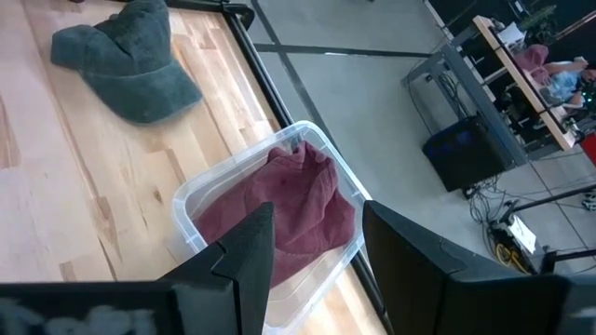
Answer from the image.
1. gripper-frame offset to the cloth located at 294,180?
left 0.5 in, down 4.3 in, forward 11.1 in
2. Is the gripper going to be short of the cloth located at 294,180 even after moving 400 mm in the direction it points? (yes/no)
no
